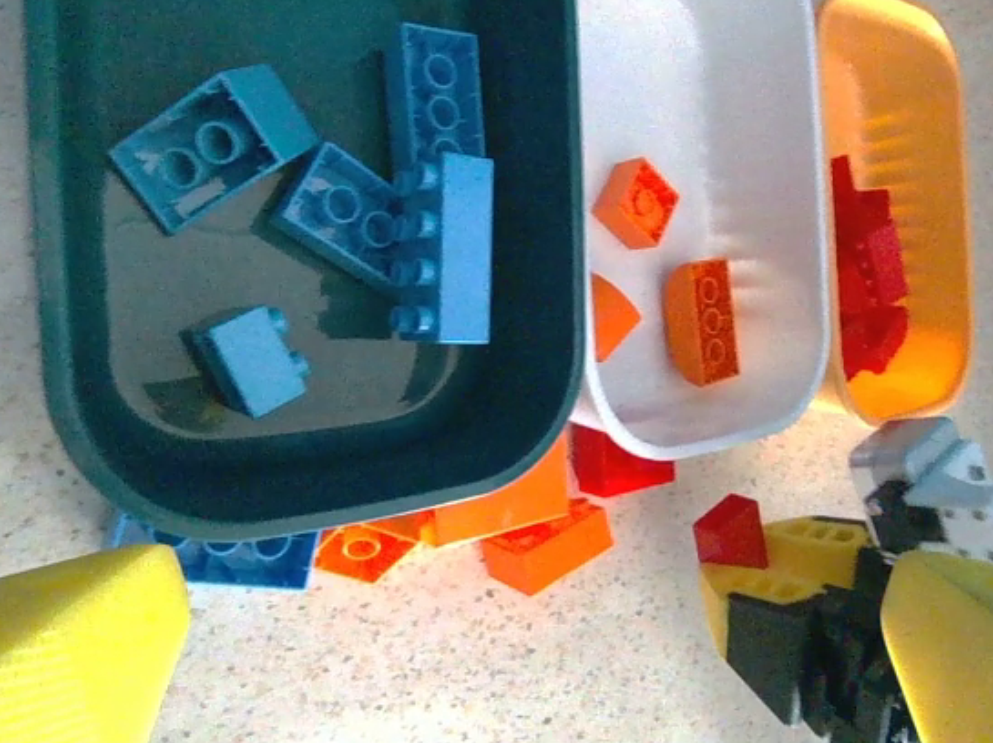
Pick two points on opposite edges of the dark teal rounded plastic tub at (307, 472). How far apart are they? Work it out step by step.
Actual size ≈ 16.4 cm
Edge pixels: (33, 226), (581, 209)
Size in pixels = sqrt((581 - 33)^2 + (226 - 209)^2) = 548 px
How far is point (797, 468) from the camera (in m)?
0.450
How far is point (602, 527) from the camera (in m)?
0.312
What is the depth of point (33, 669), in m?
0.067
